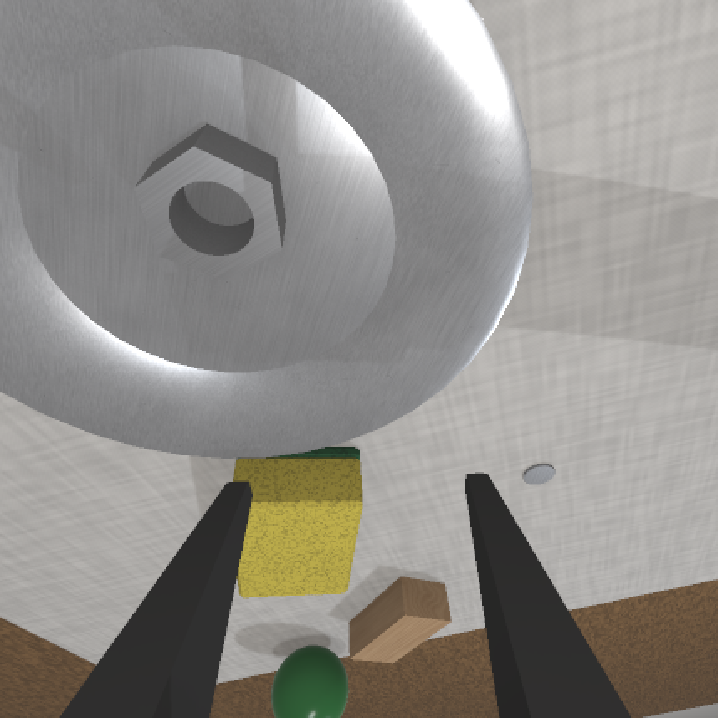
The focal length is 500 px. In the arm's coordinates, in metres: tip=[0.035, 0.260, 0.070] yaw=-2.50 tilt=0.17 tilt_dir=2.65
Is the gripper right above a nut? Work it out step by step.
Nut: pixel (198, 233)
Where the gripper would land: (350, 329)
Offset right in the picture ≈ -0.046 m
Offset up in the picture ≈ 0.053 m
Picture right, in the arm's axes = (cos(yaw), sin(yaw)) = (cos(-2.50), sin(-2.50)) = (-0.801, -0.598)
Picture up, in the arm's axes = (-sin(yaw), cos(yaw)) = (0.598, -0.801)
Move = offset right × picture right + offset up × picture up = -0.046 × (-0.801, -0.598) + 0.053 × (0.598, -0.801) = (0.069, -0.015) m
Goal = tip + move = (0.035, 0.260) + (0.069, -0.015) = (0.104, 0.245) m
Distance to move = √(0.069² + (-0.015)²) = 0.071 m
Lined up (within 0.02 m)? 0.071 ≥ 0.02, so no
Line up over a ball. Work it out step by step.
Ball: pixel (310, 692)
Where the gripper would land: (350, 329)
Offset right in the picture ≈ -0.056 m
Offset up in the picture ≈ -0.324 m
Picture right, in the arm's axes = (cos(yaw), sin(yaw)) = (cos(-2.50), sin(-2.50)) = (-0.801, -0.598)
Picture up, in the arm's axes = (-sin(yaw), cos(yaw)) = (0.598, -0.801)
Move = offset right × picture right + offset up × picture up = -0.056 × (-0.801, -0.598) + (-0.324) × (0.598, -0.801) = (-0.149, 0.293) m
Goal = tip + move = (0.035, 0.260) + (-0.149, 0.293) = (-0.114, 0.553) m
Distance to move = √((-0.149)² + 0.293²) = 0.329 m
Lined up before the move (within 0.02 m)? 0.329 ≥ 0.02, so no
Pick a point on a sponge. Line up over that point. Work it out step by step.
Sponge: pixel (300, 523)
Where the gripper would land: (350, 329)
Offset right in the picture ≈ -0.032 m
Offset up in the picture ≈ -0.093 m
Picture right, in the arm's axes = (cos(yaw), sin(yaw)) = (cos(-2.50), sin(-2.50)) = (-0.801, -0.598)
Picture up, in the arm's axes = (-sin(yaw), cos(yaw)) = (0.598, -0.801)
Move = offset right × picture right + offset up × picture up = -0.032 × (-0.801, -0.598) + (-0.093) × (0.598, -0.801) = (-0.030, 0.094) m
Goal = tip + move = (0.035, 0.260) + (-0.030, 0.094) = (0.005, 0.354) m
Distance to move = √((-0.030)² + 0.094²) = 0.099 m
Lined up before the move (within 0.02 m)? 0.099 ≥ 0.02, so no
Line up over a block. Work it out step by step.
Block: pixel (399, 620)
Where the gripper would land: (350, 329)
Offset right in the picture ≈ 0.015 m
Offset up in the picture ≈ -0.245 m
Picture right, in the arm's axes = (cos(yaw), sin(yaw)) = (cos(-2.50), sin(-2.50)) = (-0.801, -0.598)
Picture up, in the arm's axes = (-sin(yaw), cos(yaw)) = (0.598, -0.801)
Move = offset right × picture right + offset up × picture up = 0.015 × (-0.801, -0.598) + (-0.245) × (0.598, -0.801) = (-0.159, 0.187) m
Goal = tip + move = (0.035, 0.260) + (-0.159, 0.187) = (-0.124, 0.447) m
Distance to move = √((-0.159)² + 0.187²) = 0.245 m
Lined up before the move (within 0.02 m)? 0.245 ≥ 0.02, so no
